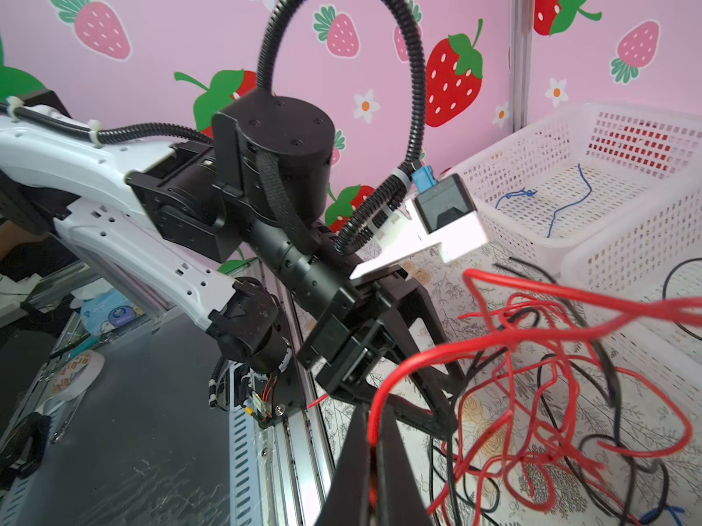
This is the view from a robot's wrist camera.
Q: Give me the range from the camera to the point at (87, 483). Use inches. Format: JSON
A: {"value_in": 18.9}
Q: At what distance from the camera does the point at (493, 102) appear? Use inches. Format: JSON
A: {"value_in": 29.0}
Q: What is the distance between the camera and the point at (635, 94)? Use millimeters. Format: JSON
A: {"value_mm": 509}
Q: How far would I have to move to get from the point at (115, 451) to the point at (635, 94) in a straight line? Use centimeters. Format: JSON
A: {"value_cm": 107.5}
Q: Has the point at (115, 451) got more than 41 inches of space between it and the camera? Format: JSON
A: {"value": false}
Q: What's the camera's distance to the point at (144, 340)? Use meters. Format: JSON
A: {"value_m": 0.679}
